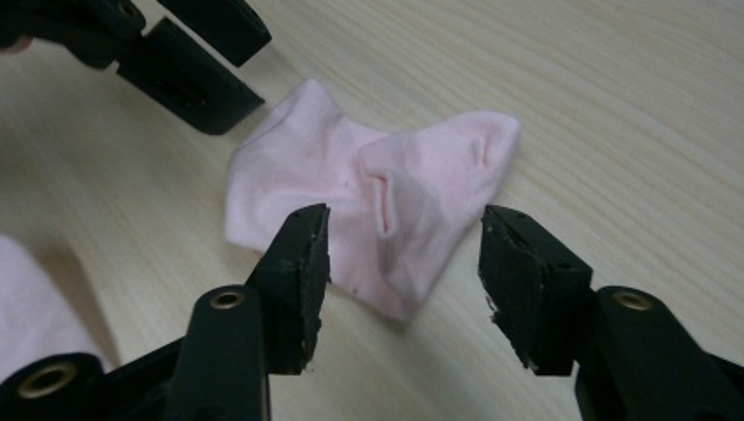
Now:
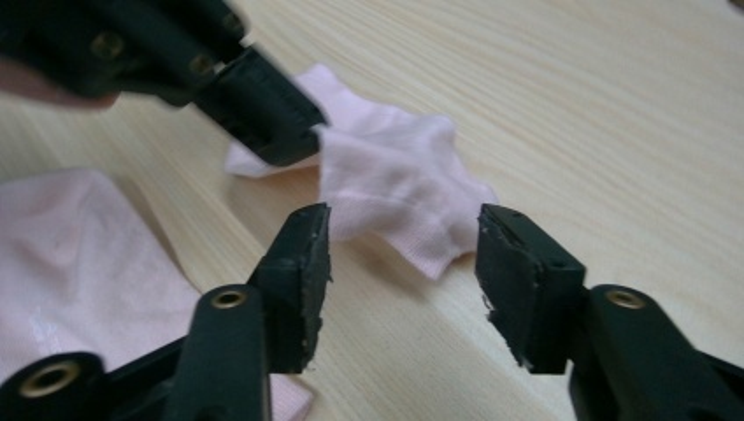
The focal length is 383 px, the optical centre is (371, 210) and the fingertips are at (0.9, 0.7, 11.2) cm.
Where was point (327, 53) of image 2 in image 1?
[318, 68]
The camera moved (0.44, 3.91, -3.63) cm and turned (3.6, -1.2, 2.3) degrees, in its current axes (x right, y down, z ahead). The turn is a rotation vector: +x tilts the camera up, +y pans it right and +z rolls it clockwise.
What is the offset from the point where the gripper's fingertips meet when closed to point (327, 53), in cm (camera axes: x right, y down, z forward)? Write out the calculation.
In image 1: (318, 68)
Lens distortion: small
Corrected for the turn = (318, 68) rotated by (-3.6, 1.2, -2.3) degrees = (322, 97)
Shift in y = 97 - 53 = 44 px
Pixels from centre = 97 - 210 = -113 px
Depth = (focal length × move down - pixels from centre × move ahead) / shift = (383 × 3.91 - (-113) × (-3.63)) / 44 = (1497.53 - 410.19) / 44 = 1087.34 / 44 = 24.7 cm
Right of the camera = (x - centre x) × depth / focal length = (327 - 371) × 24.7 / 383 = -2.8 cm
Down from the camera = (y - centre y) × depth / focal length = (53 - 210) × 24.7 / 383 = -10.1 cm
From the fingertips = (right, down, depth) - fingertips = (-2.8, -10.1, 24.7) - (0.9, 0.7, 11.2) = (-3.7, -10.8, 13.5) cm
Would closing now pinch that exact spot? no
